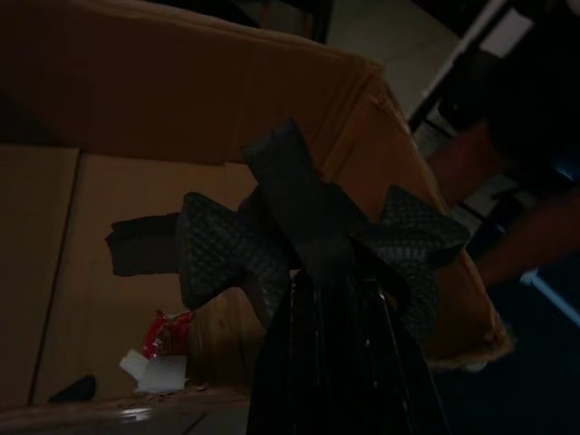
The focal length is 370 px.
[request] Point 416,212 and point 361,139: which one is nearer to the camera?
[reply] Point 416,212.
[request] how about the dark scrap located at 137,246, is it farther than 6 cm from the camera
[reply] Yes
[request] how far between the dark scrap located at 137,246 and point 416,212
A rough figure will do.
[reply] Roughly 10 cm.
